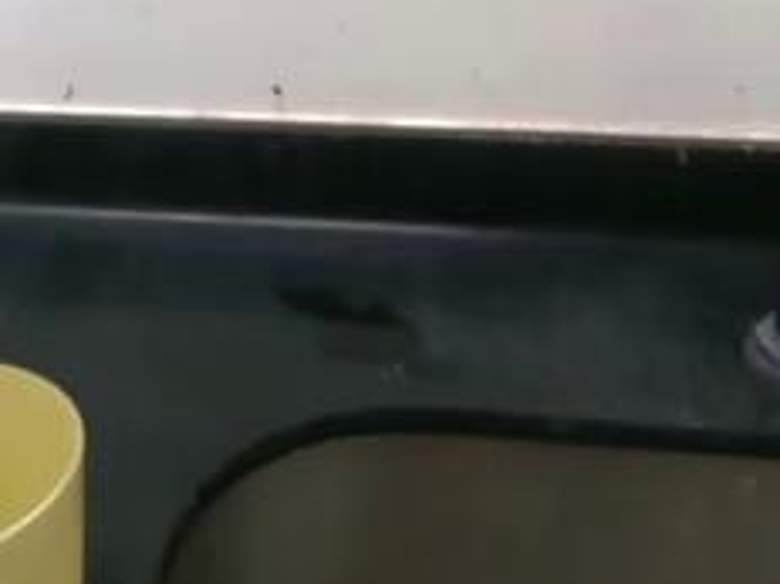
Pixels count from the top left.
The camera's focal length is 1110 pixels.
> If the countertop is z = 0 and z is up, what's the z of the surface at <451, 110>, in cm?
4.5cm
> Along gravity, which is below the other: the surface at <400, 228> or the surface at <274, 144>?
the surface at <400, 228>
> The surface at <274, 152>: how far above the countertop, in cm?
2.9cm
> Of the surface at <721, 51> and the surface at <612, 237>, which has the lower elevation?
the surface at <612, 237>
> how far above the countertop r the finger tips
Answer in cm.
16.3cm
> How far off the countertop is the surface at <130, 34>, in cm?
7.7cm
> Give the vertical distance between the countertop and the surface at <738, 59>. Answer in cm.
7.2cm
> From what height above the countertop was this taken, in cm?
23.7cm
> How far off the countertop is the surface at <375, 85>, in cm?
5.6cm
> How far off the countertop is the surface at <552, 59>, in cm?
7.0cm
